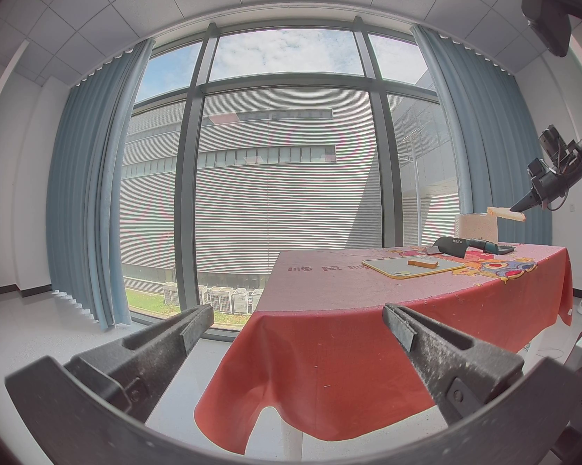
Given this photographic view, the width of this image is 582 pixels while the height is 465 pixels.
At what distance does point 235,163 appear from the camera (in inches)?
48.86

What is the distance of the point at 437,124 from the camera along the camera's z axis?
1145 mm

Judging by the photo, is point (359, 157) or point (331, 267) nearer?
point (331, 267)

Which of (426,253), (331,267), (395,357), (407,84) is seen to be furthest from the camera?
(407,84)

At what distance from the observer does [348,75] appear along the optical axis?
1104 millimetres

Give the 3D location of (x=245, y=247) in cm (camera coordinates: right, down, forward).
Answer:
(-32.2, 10.8, 128.2)

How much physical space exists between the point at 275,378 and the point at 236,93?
169.2cm

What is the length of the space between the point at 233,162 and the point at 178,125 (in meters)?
0.593

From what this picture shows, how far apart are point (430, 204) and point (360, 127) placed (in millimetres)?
823

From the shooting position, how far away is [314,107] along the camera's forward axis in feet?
3.902

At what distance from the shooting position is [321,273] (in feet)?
1.450

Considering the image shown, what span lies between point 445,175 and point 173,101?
2358mm

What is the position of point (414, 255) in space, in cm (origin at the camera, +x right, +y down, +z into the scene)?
(45.6, 9.1, 59.6)

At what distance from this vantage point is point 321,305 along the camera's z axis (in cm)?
26.0

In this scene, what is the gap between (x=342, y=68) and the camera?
45.20 inches

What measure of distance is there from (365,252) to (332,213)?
56.3cm

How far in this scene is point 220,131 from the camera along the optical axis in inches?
48.14

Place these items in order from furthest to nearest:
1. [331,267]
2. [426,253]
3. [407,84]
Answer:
[407,84]
[426,253]
[331,267]

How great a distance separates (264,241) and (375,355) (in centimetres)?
110.3

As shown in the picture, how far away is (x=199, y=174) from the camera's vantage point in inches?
49.39

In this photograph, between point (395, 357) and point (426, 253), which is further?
point (426, 253)

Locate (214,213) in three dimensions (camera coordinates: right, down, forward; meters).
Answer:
(-0.563, -0.138, 1.272)
